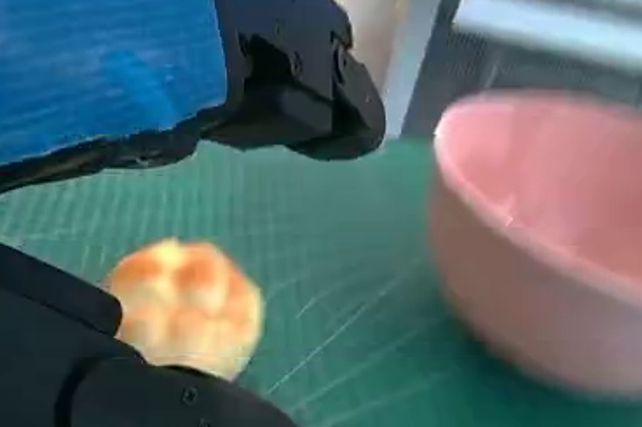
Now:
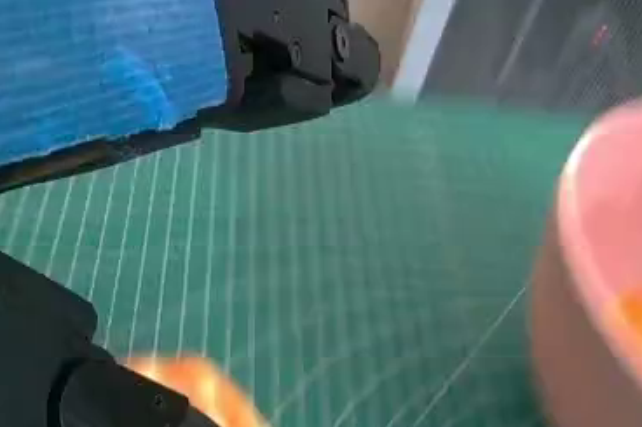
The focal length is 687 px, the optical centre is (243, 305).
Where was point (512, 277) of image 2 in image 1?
[425, 239]
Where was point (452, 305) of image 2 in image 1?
[380, 253]
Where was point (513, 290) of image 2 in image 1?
[426, 246]
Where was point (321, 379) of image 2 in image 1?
[284, 289]
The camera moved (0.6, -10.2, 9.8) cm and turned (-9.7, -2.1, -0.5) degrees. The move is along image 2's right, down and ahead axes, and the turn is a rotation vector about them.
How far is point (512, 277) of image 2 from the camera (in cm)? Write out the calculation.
Match in image 1: (425, 239)
Lens distortion: small
With the camera's turn undone = (425, 239) rotated by (9.7, 2.1, 0.5) degrees = (460, 119)
Parallax in y = 119 - 277 = -158 px
Pixels from centre = 119 - 305 = -186 px
Depth = (focal length * move down - pixels from centre * move ahead) / parallax = (687 * (-10.2) - (-186) * 9.8) / (-158) = (-7007.4 - (-1822.8)) / (-158) = -5184.6 / (-158) = 32.8 cm
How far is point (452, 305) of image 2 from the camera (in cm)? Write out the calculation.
Match in image 1: (380, 253)
Lens distortion: small
With the camera's turn undone = (380, 253) rotated by (9.7, 2.1, 0.5) degrees = (412, 134)
Parallax in y = 134 - 305 = -171 px
Pixels from centre = 134 - 305 = -171 px
Depth = (focal length * move down - pixels from centre * move ahead) / parallax = (687 * (-10.2) - (-171) * 9.8) / (-171) = (-7007.4 - (-1675.8)) / (-171) = -5331.6 / (-171) = 31.2 cm
